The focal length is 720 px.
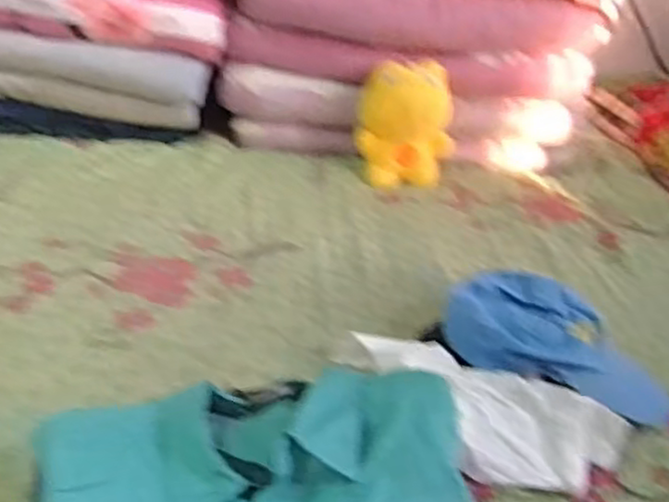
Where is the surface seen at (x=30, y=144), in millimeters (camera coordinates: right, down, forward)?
(-552, -190, 1261)

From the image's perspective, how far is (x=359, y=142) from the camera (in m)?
1.32

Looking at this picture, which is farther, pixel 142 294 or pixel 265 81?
pixel 265 81

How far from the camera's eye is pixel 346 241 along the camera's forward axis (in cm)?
109.6

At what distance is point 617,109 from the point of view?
173.3 centimetres

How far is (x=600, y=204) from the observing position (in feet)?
4.46

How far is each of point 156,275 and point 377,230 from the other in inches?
14.88

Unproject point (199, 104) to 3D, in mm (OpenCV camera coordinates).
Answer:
(-254, -264, 1320)

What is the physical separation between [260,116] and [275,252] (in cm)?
42.6

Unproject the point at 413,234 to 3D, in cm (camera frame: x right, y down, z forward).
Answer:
(11.7, -2.2, 115.8)

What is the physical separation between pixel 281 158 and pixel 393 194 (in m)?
0.22

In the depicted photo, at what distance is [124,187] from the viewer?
1.15 metres

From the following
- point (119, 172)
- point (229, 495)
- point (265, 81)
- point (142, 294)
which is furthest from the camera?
point (265, 81)

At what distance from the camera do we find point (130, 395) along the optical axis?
73.8 cm

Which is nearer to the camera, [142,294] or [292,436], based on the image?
[292,436]

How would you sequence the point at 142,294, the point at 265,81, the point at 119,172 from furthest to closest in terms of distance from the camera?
the point at 265,81 > the point at 119,172 > the point at 142,294

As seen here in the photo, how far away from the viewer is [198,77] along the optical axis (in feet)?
4.27

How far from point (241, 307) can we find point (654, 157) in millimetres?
1052

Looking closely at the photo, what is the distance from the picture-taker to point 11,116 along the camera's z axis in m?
1.27

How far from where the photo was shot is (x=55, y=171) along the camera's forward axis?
1167mm

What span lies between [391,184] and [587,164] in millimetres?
421

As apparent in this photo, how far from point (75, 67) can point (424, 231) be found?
66.6 centimetres
